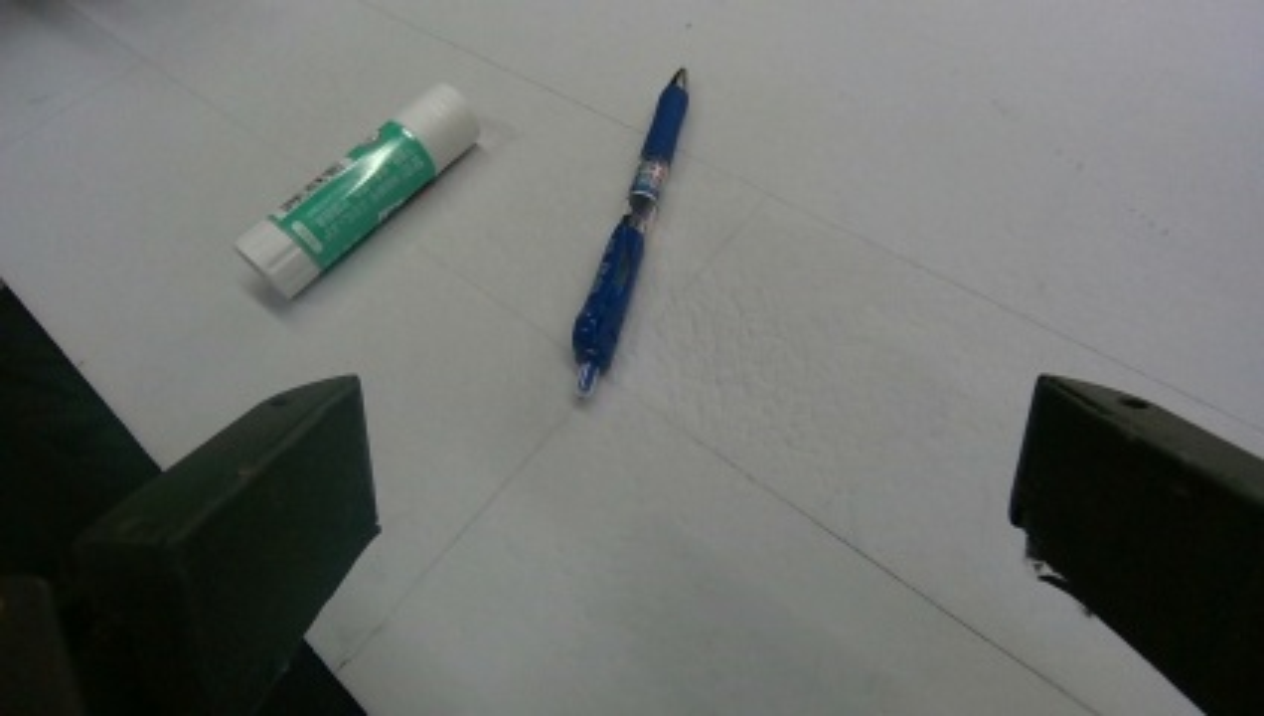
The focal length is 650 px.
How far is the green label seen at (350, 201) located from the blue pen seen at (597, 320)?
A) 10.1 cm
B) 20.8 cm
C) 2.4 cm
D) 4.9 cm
A)
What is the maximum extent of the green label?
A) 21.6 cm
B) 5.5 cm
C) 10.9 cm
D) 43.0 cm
B)
